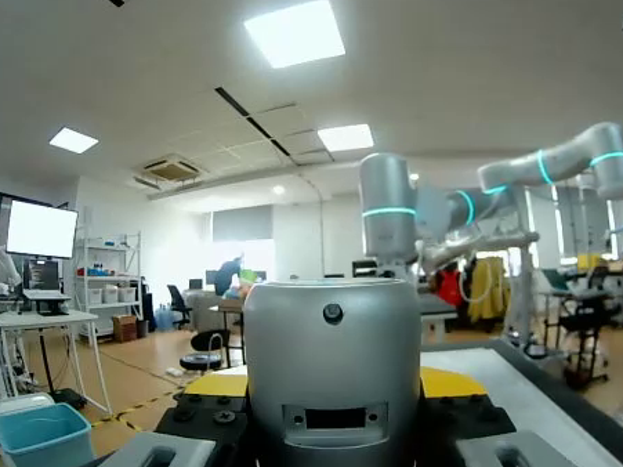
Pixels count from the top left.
Q: distance between pixel (297, 386) and pixel (131, 288)? I need it in m. Format: JSON
=> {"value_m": 5.16}
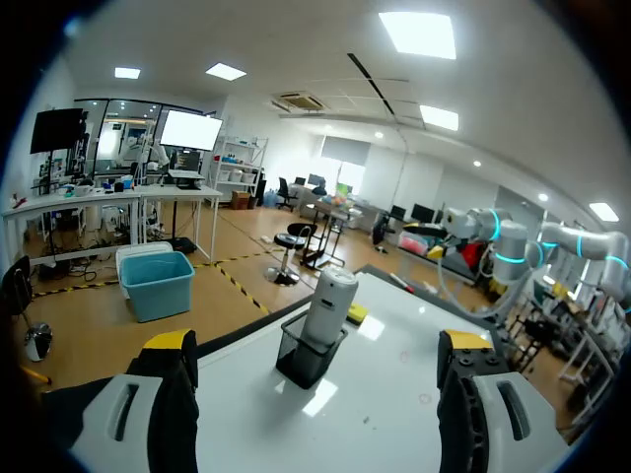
Q: distance between pixel (464, 207) and pixel (424, 179)? I need it in m. Format: JSON
=> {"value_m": 1.17}
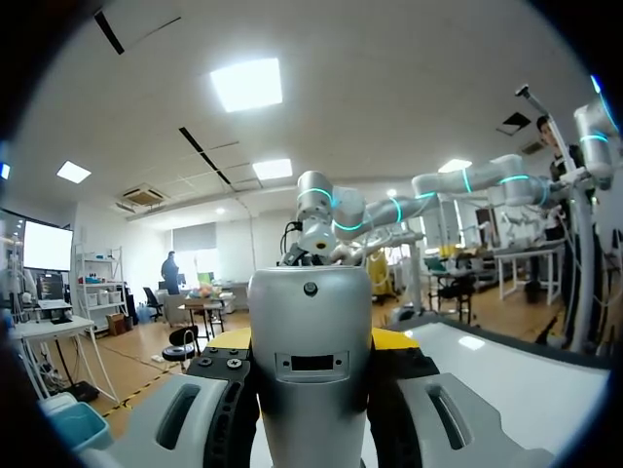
Q: distance between pixel (393, 176) and pixel (352, 305)? I need it in m. Format: JSON
=> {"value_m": 4.47}
